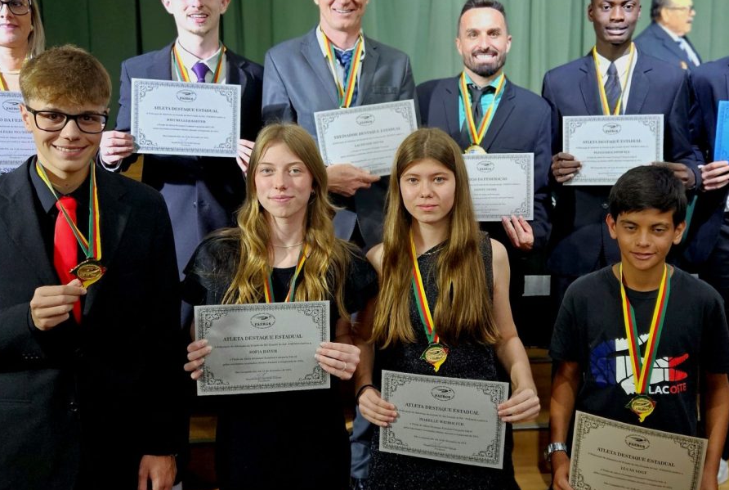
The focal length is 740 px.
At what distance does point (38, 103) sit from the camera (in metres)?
1.51

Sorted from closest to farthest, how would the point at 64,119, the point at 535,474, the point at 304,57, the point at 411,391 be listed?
the point at 64,119 → the point at 411,391 → the point at 304,57 → the point at 535,474

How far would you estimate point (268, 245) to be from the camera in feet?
6.30

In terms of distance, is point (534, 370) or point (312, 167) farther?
point (534, 370)

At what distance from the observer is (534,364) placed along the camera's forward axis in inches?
129

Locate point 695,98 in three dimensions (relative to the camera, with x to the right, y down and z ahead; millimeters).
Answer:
(1215, -537, 2645)

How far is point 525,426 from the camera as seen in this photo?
3027mm

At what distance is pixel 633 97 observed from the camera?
257 centimetres

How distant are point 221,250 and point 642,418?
114 centimetres

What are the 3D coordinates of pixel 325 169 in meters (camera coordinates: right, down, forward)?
(-0.11, -0.21, 2.02)

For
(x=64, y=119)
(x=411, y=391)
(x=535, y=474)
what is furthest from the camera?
(x=535, y=474)

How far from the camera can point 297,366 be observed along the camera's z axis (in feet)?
5.95

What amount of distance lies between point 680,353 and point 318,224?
38.2 inches

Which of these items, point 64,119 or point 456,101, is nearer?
point 64,119

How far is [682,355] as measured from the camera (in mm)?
1820

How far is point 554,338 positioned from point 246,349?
2.61ft

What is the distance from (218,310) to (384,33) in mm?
5212

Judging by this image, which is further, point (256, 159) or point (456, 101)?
point (456, 101)

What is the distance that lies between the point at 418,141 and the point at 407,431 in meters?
0.75

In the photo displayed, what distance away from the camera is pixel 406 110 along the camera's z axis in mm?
2347

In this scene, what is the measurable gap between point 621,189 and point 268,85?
1.24 metres

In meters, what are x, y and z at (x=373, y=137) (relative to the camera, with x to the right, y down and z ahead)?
(0.03, -0.34, 2.32)

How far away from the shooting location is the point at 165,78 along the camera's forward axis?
2.47 meters
